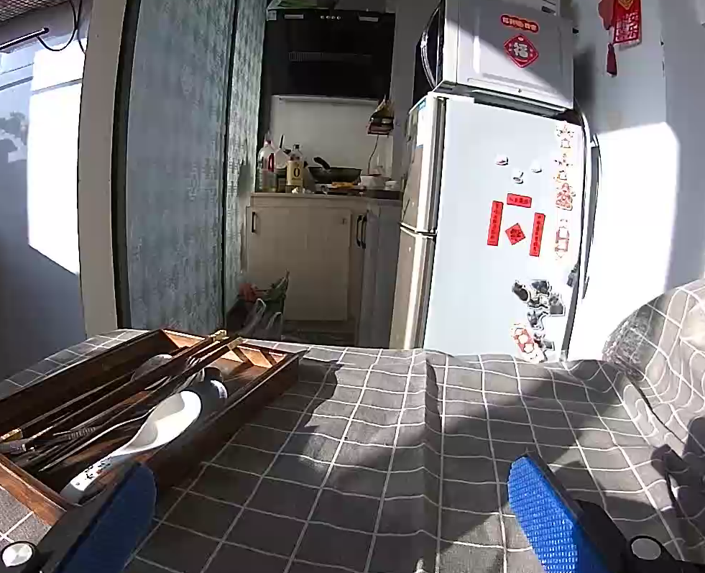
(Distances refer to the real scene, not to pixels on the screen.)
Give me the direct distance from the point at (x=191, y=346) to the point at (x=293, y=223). about 180.2 centimeters
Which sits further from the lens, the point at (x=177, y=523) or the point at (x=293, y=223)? the point at (x=293, y=223)
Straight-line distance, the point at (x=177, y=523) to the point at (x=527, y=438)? about 27.5 centimeters
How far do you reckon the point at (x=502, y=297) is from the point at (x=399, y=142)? about 136.0 centimeters
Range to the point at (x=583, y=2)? about 88.0 centimeters
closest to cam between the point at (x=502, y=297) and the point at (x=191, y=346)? the point at (x=191, y=346)
